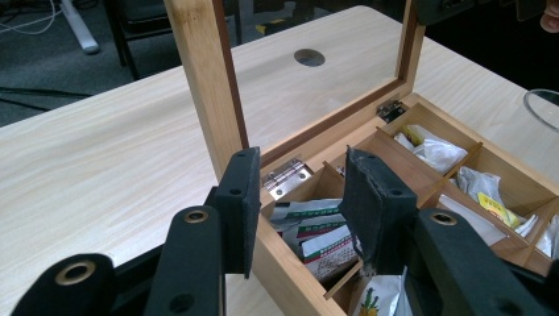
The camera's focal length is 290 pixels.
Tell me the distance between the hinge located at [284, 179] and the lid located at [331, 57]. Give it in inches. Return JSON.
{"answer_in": 5.5}
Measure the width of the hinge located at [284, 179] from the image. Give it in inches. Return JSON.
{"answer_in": 0.7}
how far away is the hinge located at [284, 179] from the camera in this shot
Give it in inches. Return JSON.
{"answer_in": 8.4}
